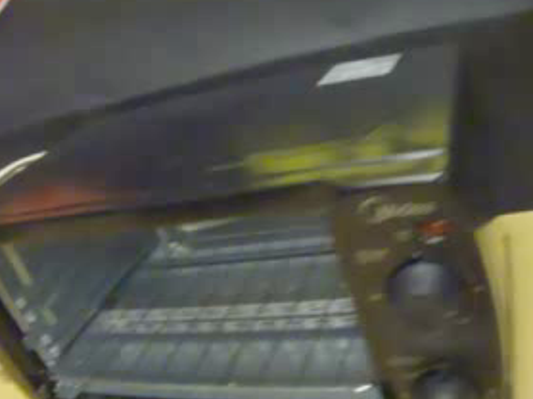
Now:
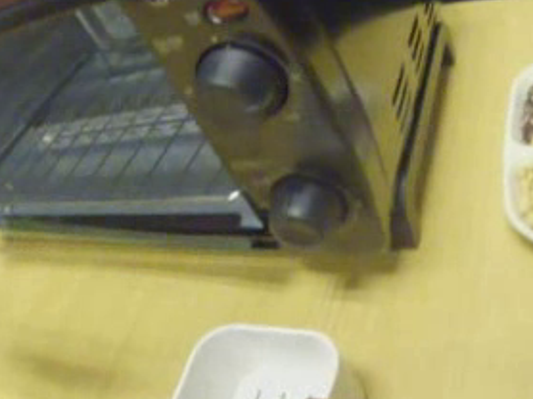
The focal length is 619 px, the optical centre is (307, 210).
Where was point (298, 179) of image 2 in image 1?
[443, 372]
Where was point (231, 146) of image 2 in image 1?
[390, 345]
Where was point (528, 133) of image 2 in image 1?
out of view
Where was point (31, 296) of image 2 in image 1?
out of view
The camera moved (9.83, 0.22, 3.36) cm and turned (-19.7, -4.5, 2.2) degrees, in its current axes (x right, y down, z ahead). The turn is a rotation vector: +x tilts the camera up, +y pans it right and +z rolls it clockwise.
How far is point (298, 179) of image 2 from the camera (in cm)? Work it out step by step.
Match in image 1: (443, 372)
Lens distortion: too large to triangulate
Depth ≈ 26.5 cm
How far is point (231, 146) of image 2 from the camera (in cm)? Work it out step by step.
Match in image 1: (390, 345)
Lens distortion: too large to triangulate
Depth ≈ 26.5 cm
